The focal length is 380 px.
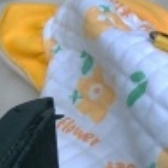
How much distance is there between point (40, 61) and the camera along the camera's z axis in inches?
9.49

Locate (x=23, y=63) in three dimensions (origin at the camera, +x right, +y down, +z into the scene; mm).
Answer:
(-36, -13, 241)

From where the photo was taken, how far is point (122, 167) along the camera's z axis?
0.570ft

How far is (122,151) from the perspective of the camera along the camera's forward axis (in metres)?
0.18

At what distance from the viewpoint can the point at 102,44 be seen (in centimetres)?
17.8

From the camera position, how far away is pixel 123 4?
22.0 centimetres

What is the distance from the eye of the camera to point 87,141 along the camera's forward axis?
0.620 ft

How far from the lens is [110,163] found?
176 mm

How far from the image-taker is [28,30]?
24.9 cm

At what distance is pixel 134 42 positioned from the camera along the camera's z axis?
6.47 inches

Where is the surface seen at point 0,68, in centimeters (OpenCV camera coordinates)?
(-5.3, -1.0, 25.7)

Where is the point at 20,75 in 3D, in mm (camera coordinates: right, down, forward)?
(-40, -5, 253)
